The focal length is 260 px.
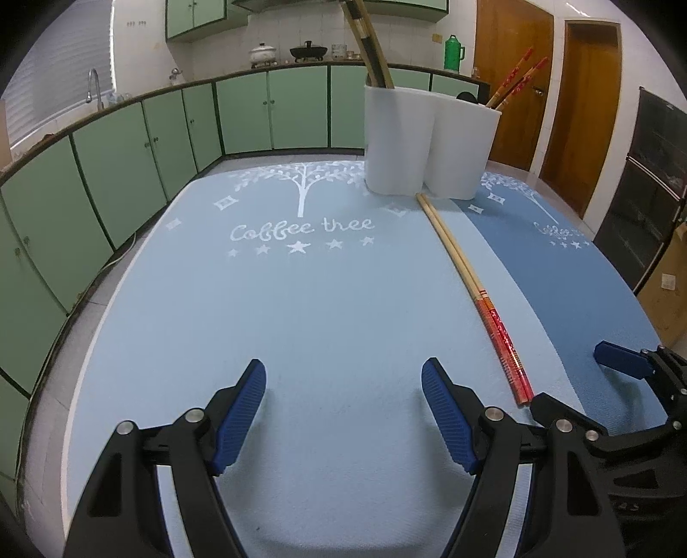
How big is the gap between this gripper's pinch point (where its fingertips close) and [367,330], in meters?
0.030

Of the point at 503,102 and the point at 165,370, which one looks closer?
the point at 165,370

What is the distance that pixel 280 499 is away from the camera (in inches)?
3.48

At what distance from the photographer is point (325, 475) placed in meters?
0.098

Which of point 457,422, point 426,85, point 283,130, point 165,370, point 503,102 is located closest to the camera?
point 457,422

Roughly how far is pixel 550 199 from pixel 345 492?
2511 millimetres

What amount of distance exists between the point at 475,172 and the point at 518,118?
270.5 centimetres

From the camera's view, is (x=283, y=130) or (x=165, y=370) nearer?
(x=165, y=370)

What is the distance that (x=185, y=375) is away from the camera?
0.422ft

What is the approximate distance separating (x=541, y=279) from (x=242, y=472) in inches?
10.35

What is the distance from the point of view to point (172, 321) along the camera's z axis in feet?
0.506

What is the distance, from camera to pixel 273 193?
27.7cm

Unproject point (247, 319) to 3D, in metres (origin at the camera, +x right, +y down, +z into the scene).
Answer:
(-0.061, 0.018, 0.158)

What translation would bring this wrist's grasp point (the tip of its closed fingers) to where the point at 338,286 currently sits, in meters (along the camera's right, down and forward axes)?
(-0.003, -0.038, 0.049)

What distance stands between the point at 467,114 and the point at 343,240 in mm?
187

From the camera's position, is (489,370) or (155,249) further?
(155,249)

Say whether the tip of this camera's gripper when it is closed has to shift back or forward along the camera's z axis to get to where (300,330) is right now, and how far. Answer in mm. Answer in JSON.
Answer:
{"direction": "forward", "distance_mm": 24}

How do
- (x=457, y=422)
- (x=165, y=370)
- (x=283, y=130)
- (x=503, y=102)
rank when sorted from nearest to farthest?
(x=457, y=422), (x=165, y=370), (x=503, y=102), (x=283, y=130)

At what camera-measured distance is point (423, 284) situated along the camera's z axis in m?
0.181

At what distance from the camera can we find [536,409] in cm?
10.5

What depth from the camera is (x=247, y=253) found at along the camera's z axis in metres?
0.202

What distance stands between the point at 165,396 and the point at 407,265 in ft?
0.616

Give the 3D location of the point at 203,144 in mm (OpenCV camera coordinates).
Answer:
(-1058, -1111, 1560)

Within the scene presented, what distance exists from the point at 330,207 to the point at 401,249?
0.293 ft

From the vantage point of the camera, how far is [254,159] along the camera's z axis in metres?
1.855

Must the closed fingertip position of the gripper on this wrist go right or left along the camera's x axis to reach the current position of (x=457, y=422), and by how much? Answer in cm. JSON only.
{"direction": "right", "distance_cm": 3.8}

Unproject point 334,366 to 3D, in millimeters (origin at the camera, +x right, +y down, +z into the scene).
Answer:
(-5, 41, 138)
